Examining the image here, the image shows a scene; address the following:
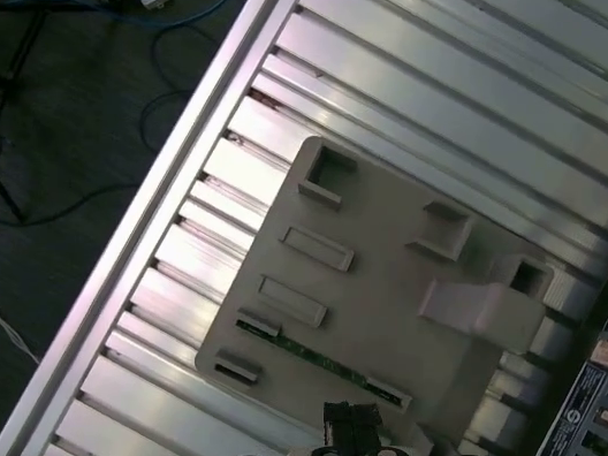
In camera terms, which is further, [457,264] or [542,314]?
[457,264]

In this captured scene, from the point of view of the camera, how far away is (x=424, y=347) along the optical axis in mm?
352

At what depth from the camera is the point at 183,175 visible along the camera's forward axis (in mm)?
373

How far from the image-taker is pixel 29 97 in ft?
4.07

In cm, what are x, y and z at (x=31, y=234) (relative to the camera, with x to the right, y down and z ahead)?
(-71.0, 1.7, 120.8)

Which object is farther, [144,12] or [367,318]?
[144,12]

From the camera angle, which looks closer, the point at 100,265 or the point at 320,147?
the point at 320,147

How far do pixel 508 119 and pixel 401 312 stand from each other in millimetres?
183

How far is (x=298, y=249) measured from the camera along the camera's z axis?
352 millimetres

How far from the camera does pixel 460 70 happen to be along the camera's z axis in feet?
1.24

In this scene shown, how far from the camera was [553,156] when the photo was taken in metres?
0.37

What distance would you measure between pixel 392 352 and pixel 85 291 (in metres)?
0.25

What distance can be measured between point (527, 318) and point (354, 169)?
186 millimetres

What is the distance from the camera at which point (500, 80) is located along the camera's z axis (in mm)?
376

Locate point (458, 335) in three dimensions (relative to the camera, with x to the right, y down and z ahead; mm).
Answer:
(123, 85, 354)

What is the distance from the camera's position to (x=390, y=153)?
37.3 centimetres

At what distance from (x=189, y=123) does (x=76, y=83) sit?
3.436 feet

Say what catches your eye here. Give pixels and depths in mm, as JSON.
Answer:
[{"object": "grey holder plate", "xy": [381, 289], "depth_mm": 355}, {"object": "taller upright post", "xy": [486, 313], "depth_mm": 220}]
